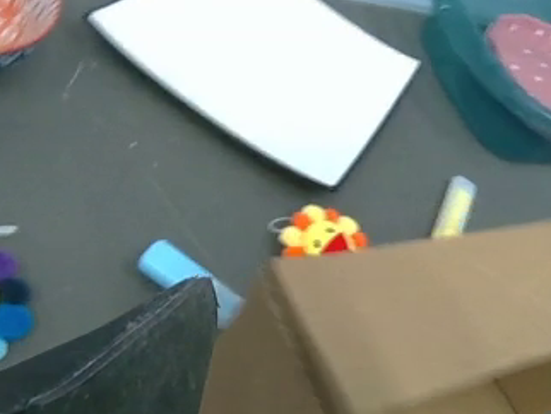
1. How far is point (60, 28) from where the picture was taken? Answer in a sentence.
I'd say 50.3cm.
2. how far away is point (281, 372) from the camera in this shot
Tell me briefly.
Approximately 22.3cm.
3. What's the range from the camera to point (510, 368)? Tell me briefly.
23.3cm, roughly.
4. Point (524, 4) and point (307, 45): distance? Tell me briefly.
roughly 34.0cm
